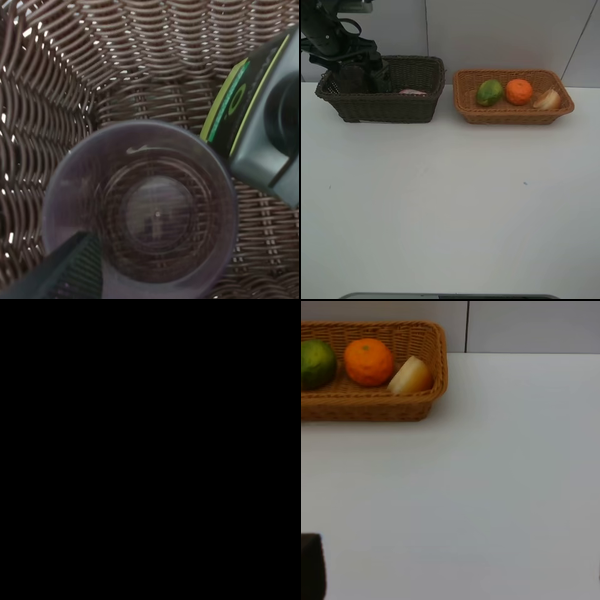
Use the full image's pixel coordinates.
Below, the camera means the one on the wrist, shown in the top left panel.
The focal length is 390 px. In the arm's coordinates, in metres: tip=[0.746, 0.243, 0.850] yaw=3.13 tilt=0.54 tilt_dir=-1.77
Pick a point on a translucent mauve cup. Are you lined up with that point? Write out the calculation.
Translucent mauve cup: at (138, 209)
Going straight down, the gripper lands at: (188, 220)
Error right in the image ~ -0.029 m
Error up in the image ~ 0.007 m
Image right, in the arm's axes = (cos(yaw), sin(yaw)) = (cos(3.13), sin(3.13)) = (-1.000, 0.012)
Image up, in the arm's axes = (-sin(yaw), cos(yaw)) = (-0.012, -1.000)
Move = error right * image right + error up * image up = -0.029 * (-1.000, 0.012) + 0.007 * (-0.012, -1.000) = (0.029, -0.007) m
New position = tip + move = (0.746, 0.243) + (0.029, -0.007) = (0.775, 0.236) m
Length of the move = sqrt(0.029**2 + (-0.007)**2) = 0.030 m
Lined up (within 0.02 m)? 0.030 >= 0.02, so no
